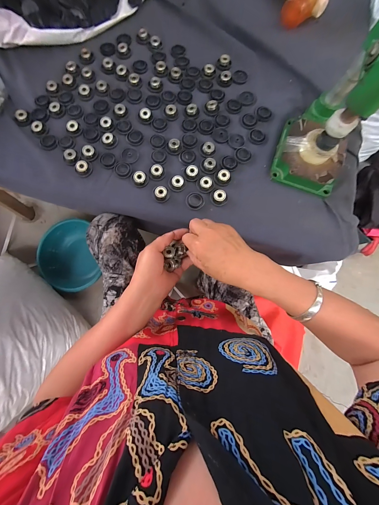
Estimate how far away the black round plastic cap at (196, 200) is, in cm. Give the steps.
Edge pixels: (186, 201), (203, 201)
True size: about 3.3 cm
Size in the image = 203 - 186 = 17 px
Focal length: about 220 px
Distance = focal length * true size / size in the image = 220 * 3.3 / 17 = 42.7 cm
